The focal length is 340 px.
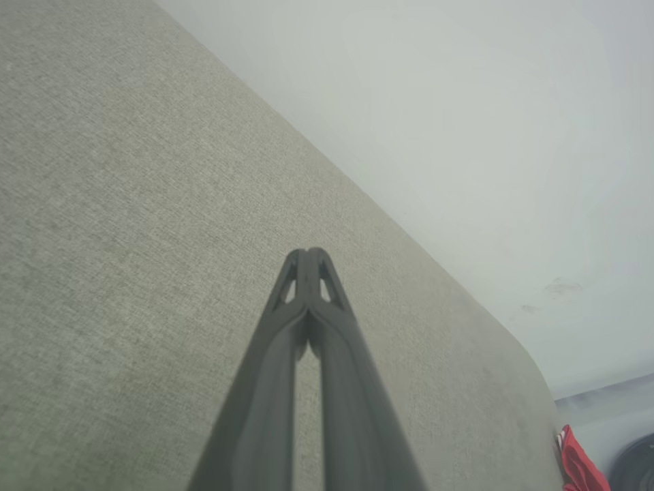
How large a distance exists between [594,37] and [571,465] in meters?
0.629

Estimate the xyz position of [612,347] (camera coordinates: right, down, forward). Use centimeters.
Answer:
(79.4, 28.5, 93.1)

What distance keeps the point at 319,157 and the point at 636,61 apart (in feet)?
1.799

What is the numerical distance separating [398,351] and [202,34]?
0.573 meters

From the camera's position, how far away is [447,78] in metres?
0.549

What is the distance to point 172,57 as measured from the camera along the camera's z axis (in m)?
0.317

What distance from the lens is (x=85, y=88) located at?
0.213m

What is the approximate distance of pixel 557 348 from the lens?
3.117ft

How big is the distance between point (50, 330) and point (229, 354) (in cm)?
8.5

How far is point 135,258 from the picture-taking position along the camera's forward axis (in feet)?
0.581

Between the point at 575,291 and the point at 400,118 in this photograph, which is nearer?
the point at 400,118

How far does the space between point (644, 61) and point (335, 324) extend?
743 mm

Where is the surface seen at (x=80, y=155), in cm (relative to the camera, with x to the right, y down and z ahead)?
(-14.1, -5.2, 18.4)

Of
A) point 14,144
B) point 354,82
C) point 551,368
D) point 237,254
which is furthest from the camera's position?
point 551,368

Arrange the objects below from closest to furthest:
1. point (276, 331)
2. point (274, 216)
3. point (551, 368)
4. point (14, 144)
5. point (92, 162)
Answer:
point (276, 331) → point (14, 144) → point (92, 162) → point (274, 216) → point (551, 368)

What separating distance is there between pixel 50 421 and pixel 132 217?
0.106 m

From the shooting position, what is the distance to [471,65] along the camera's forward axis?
53.5 centimetres

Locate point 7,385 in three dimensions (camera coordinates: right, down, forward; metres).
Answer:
(-0.121, 0.053, 0.120)

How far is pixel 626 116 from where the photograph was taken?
1.856 ft

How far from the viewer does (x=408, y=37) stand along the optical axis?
1.696ft

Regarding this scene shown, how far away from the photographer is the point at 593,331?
2.926ft

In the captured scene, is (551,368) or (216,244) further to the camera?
(551,368)

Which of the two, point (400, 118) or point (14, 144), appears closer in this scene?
point (14, 144)
